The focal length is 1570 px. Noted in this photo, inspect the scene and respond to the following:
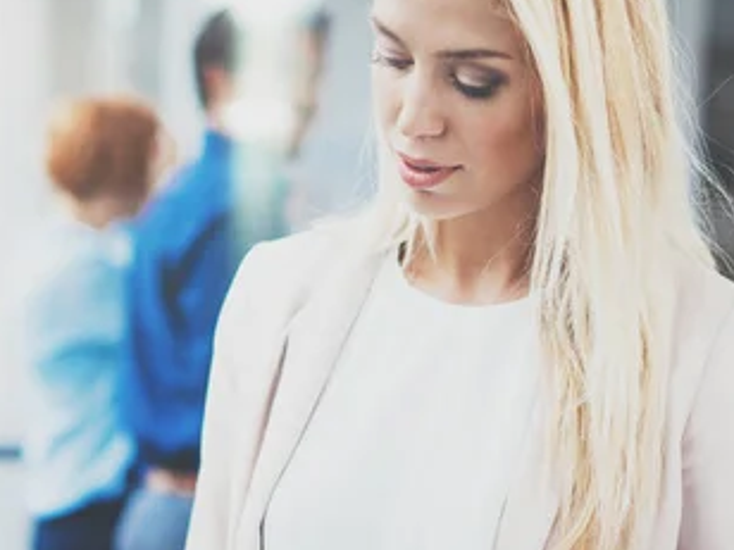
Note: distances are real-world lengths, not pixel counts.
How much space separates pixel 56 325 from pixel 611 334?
3.59 feet

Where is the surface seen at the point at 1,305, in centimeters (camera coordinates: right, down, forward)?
(-55, 5, 232)

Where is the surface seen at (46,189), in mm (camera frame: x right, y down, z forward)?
(-495, -133, 2411)

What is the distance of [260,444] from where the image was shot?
1.58 m

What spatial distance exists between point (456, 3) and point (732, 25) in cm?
714

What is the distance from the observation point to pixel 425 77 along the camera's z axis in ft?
5.05

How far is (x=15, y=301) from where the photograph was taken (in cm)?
234

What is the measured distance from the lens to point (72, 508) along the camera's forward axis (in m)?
2.23

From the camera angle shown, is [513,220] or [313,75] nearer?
[513,220]

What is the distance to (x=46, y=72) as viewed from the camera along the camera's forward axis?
2485mm

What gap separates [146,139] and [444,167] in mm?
973

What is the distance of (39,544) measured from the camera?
2196mm

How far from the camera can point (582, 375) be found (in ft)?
5.12

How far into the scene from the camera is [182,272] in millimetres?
2268

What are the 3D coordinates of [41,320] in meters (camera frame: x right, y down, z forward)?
(-0.49, 0.07, 2.36)

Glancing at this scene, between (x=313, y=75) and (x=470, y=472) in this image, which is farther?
(x=313, y=75)

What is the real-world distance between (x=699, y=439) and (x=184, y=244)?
1.00 meters

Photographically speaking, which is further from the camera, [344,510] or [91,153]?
[91,153]

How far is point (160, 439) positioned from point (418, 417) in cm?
75

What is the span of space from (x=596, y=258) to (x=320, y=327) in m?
0.29

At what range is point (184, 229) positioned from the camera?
230 cm
